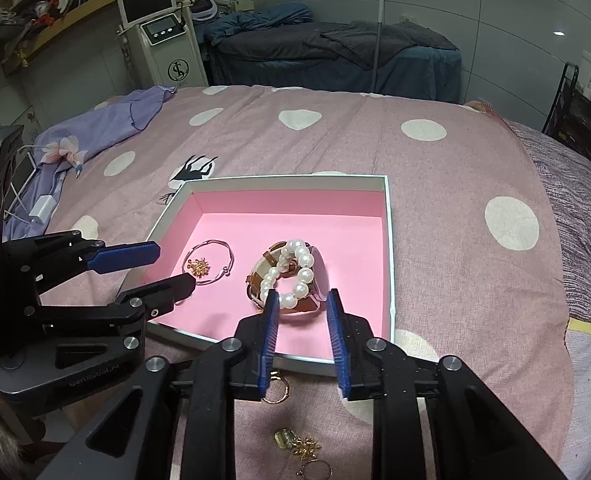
From where this photo was taken, how far away is the purple cloth at column 108, row 125?
About 43.9cm.
Tell me the distance between the camera and the pink-lined box at column 389, row 253.
About 15.1cm.
Is the surface at column 379, row 32 or the surface at column 303, row 127 the nearer one?
The surface at column 303, row 127.
What's the camera's distance to the gold flower earring at column 200, row 268?
About 22.5cm.
I want to know how far the surface at column 242, row 79 is from the camera.
About 126.8cm.
